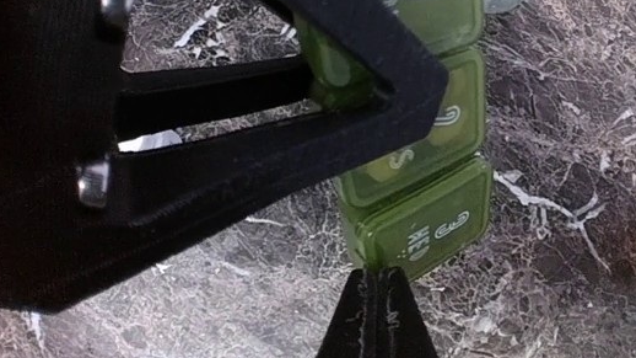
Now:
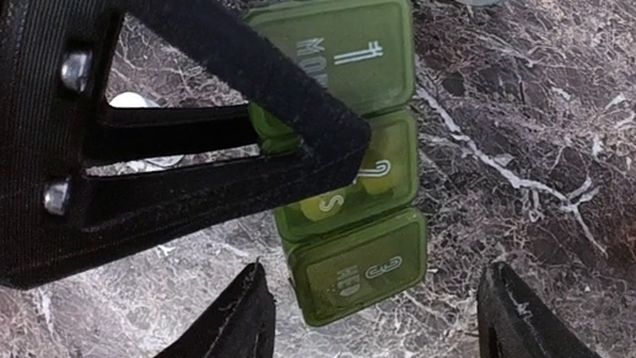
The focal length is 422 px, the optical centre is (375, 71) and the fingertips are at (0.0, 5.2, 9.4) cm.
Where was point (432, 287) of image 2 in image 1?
[439, 305]
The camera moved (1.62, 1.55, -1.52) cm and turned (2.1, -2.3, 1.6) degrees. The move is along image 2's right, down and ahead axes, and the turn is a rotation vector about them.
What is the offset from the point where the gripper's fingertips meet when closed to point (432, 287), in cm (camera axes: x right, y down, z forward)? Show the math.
In image 1: (439, 305)
Lens distortion: too large to triangulate
Depth by eye ≈ 22.9 cm
Right of the camera ≈ 3.4 cm
Down from the camera ≈ 12.9 cm
Offset = (right, down, depth) − fingertips = (3.4, 12.9, 22.9) − (0.0, 5.2, 9.4) = (3.4, 7.7, 13.5) cm
If I closed now, would that point be between the fingertips? no
